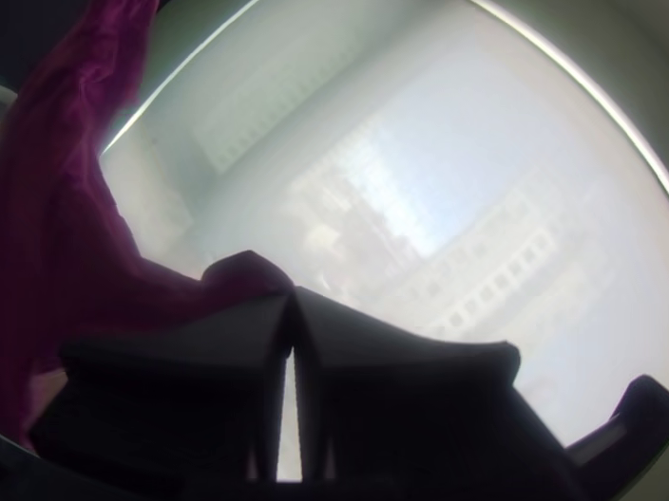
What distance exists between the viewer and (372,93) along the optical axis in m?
0.730

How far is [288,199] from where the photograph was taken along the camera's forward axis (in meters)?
0.774

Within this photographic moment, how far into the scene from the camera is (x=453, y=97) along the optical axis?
2.196ft

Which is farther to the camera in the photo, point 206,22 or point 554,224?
point 206,22

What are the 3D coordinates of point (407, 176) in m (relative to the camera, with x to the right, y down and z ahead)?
(0.163, -0.160, 0.696)

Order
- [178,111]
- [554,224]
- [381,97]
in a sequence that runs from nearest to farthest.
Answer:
[554,224] → [381,97] → [178,111]

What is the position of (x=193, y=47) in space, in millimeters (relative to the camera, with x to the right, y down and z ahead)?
(-498, -728, 931)

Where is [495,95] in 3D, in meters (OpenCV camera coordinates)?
(0.391, -0.346, 0.637)

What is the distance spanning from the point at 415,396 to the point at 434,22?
0.929 m

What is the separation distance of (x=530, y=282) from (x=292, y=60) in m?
0.833

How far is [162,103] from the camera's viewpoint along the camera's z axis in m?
0.933

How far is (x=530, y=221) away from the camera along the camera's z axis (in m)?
0.608

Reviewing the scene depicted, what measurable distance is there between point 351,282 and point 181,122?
0.718 m

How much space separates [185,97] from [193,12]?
0.457 meters

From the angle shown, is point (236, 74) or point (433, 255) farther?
point (236, 74)

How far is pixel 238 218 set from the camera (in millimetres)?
811

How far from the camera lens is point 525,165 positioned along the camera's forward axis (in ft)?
2.015

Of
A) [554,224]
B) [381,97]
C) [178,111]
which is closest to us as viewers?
[554,224]

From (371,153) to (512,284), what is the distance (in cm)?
43.1

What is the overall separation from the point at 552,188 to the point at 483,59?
35.3cm

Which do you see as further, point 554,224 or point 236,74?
point 236,74

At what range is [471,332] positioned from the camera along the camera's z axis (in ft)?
2.087

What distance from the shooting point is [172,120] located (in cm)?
90.8
